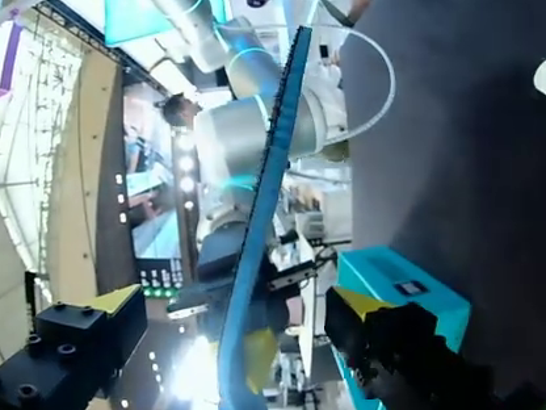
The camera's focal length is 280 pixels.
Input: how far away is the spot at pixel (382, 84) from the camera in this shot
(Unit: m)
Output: 0.625 m
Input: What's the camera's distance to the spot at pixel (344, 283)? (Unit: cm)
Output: 70.4 cm
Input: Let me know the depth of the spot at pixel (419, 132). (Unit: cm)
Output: 50.0 cm
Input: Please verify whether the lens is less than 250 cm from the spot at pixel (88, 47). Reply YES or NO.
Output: NO
